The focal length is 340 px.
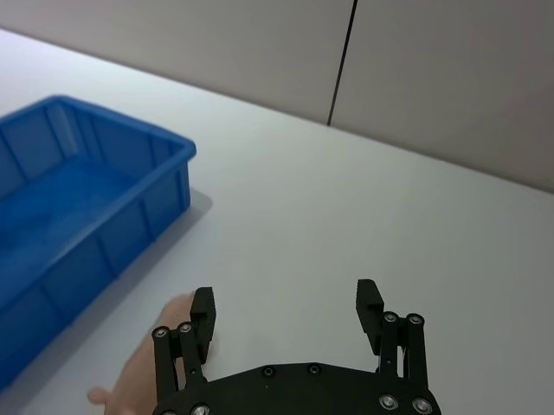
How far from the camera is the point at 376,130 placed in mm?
488

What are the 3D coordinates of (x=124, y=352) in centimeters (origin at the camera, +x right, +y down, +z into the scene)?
(-10.7, 10.3, 24.0)

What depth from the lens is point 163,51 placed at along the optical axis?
0.553m

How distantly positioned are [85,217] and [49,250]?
4.5 cm

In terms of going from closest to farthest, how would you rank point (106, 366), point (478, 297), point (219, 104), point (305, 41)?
point (106, 366), point (478, 297), point (305, 41), point (219, 104)

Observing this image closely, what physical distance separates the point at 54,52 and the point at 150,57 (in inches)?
7.28

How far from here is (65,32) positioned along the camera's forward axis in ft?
1.992

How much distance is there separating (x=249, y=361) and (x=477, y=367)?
6.76 inches

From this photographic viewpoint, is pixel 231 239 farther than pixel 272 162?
No

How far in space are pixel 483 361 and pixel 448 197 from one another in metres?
0.203

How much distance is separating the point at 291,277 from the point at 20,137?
0.958ft

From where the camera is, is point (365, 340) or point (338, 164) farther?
point (338, 164)

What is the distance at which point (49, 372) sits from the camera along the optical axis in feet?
0.742

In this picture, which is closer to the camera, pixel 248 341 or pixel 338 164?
pixel 248 341

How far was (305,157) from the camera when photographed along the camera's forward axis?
0.440 metres

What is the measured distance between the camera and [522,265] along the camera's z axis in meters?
0.335

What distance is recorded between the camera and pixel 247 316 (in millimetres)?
270

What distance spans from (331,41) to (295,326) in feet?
1.176

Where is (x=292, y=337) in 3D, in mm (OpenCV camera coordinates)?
(13, 99, 260)

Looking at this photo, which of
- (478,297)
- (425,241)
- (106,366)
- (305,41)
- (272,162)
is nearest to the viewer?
(106,366)

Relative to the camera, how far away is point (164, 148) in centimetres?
32.5

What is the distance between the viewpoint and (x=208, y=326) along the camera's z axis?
0.156m

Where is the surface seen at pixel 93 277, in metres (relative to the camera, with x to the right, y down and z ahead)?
(-0.137, 0.053, 0.254)
